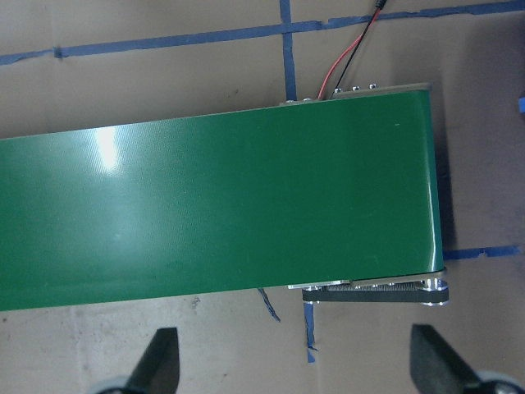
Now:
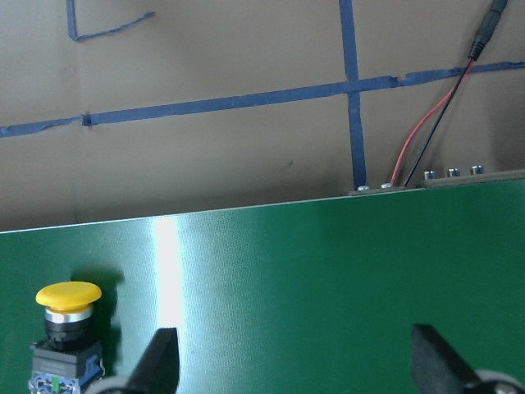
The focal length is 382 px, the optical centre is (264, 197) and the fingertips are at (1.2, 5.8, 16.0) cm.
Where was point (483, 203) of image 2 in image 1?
[384, 109]
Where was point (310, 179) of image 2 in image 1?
[252, 104]
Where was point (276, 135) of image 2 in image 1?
[224, 68]
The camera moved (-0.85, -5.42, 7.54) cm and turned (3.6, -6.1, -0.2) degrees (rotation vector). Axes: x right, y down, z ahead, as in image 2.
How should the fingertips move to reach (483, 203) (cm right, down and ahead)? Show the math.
Match in image 1: (384, 109)
Lens distortion: small
Without the rotation = (384, 109) rotated by (-3.6, 6.1, 0.2) degrees = (429, 131)
Disparity in y = 131 − 203 = -72 px
Pixels from centre = 131 − 197 = -66 px
Depth = (focal length × move down − pixels from centre × move ahead) ÷ disparity = (382 × (-5.42) − (-66) × 7.54) ÷ (-72) = (-2070.44 − (-497.64)) ÷ (-72) = -1572.8 ÷ (-72) = 21.8 cm
Right of the camera = (x − centre x) × depth ÷ focal length = (483 − 264) × 21.8 ÷ 382 = 12.5 cm
Down from the camera = (y − centre y) × depth ÷ focal length = (203 − 197) × 21.8 ÷ 382 = 0.3 cm
Offset = (right, down, depth) − fingertips = (12.5, 0.3, 21.8) − (1.2, 5.8, 16.0) = (11.3, -5.5, 5.8) cm
Would the fingertips close on that exact spot? no
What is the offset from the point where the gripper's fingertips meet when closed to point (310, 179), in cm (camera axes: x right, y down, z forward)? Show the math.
Match in image 1: (252, 104)
Lens distortion: small
Without the rotation = (252, 104) rotated by (-3.6, 6.1, 0.2) degrees = (293, 129)
Disparity in y = 129 − 179 = -50 px
Pixels from centre = 129 − 197 = -68 px
Depth = (focal length × move down − pixels from centre × move ahead) ÷ disparity = (382 × (-5.42) − (-68) × 7.54) ÷ (-50) = (-2070.44 − (-512.72)) ÷ (-50) = -1557.72 ÷ (-50) = 31.2 cm
Right of the camera = (x − centre x) × depth ÷ focal length = (310 − 264) × 31.2 ÷ 382 = 3.8 cm
Down from the camera = (y − centre y) × depth ÷ focal length = (179 − 197) × 31.2 ÷ 382 = -1.5 cm
Offset = (right, down, depth) − fingertips = (3.8, -1.5, 31.2) − (1.2, 5.8, 16.0) = (2.6, -7.3, 15.2) cm
Would the fingertips close on that exact spot? no
